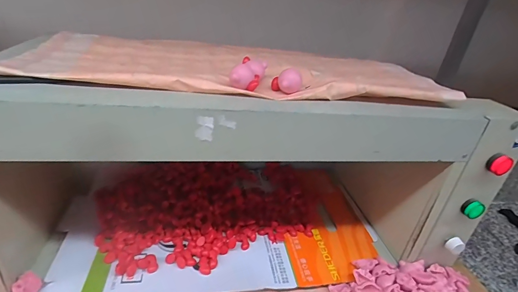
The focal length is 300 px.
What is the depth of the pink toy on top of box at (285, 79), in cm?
36.0
